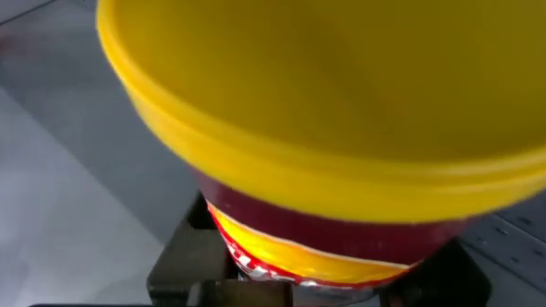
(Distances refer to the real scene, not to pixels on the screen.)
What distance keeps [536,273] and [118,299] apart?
30.5 centimetres

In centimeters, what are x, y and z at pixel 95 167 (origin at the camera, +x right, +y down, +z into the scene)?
(-16.7, 1.3, 28.7)

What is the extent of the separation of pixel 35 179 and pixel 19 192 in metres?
0.015

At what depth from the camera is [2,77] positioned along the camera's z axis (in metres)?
0.357

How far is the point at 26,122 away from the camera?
0.319m

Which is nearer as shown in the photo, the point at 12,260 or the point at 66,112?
the point at 12,260

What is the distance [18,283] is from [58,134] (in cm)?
14.5

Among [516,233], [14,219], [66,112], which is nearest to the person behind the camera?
[516,233]

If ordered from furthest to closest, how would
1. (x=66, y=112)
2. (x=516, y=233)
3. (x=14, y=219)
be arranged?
(x=66, y=112)
(x=14, y=219)
(x=516, y=233)

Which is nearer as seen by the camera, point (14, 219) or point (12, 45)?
point (14, 219)

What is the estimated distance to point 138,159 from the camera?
29.2 centimetres

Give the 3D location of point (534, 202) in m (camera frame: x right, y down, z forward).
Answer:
(0.159, 0.030, 0.185)

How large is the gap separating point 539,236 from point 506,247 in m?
0.030

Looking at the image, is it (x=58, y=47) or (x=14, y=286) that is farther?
(x=58, y=47)

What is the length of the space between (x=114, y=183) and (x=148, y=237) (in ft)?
0.215

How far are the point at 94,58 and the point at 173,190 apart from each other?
226mm

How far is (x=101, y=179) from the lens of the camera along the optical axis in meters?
0.280

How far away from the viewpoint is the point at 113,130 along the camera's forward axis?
1.025ft

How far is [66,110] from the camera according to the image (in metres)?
0.329

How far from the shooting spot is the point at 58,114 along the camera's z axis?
32.5cm

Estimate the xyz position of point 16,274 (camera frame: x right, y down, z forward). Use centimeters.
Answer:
(-19.4, 9.2, 23.3)

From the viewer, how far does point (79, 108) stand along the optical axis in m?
0.330

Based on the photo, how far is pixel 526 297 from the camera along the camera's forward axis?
8.92 inches
